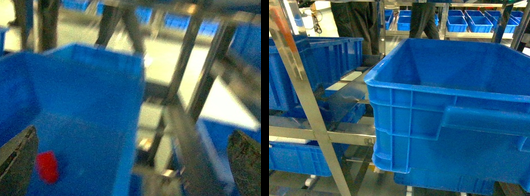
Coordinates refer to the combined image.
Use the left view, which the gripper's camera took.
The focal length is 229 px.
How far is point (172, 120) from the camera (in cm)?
85.1
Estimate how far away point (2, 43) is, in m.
1.01
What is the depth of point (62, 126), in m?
0.60
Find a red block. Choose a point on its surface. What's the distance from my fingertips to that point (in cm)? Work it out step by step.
Where the fingertips would meet: at (131, 136), depth ≈ 10.1 cm
Red block: at (46, 166), depth ≈ 42.7 cm
Ahead = object depth - fingertip depth = 42.7 - 10.1 = 32.6 cm
Right of the fingertips ≈ -13.1 cm
Down from the fingertips ≈ 13.0 cm
Total distance = √(ahead² + right² + down²) = √(32.6² + (-13.1)² + 13.0²) = 37.5 cm
